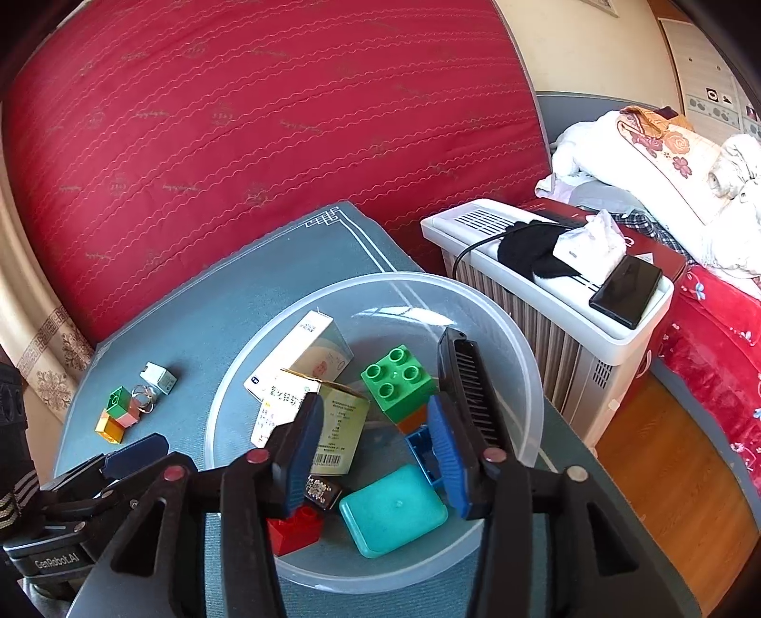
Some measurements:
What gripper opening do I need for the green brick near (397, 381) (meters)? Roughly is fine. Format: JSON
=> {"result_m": 0.03}
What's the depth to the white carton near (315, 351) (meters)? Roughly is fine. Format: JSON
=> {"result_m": 0.19}
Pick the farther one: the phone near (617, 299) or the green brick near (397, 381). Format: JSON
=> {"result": "phone"}
